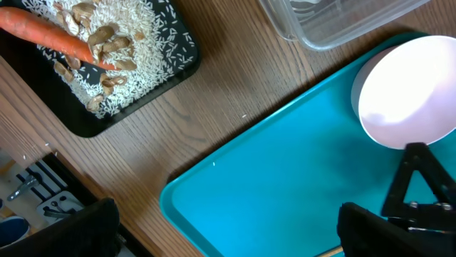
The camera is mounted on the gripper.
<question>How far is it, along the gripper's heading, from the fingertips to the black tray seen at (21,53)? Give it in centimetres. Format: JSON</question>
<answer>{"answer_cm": 21.4}</answer>
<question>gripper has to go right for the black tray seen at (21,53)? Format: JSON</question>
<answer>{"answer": false}</answer>
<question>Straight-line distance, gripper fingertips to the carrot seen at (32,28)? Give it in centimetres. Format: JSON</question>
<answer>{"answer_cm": 29.7}</answer>
